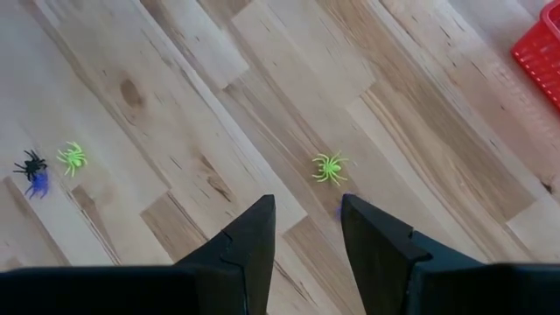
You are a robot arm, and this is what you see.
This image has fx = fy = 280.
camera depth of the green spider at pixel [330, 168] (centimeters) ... 26
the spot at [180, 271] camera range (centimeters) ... 3
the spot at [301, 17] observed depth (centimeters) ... 27
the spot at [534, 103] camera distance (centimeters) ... 25
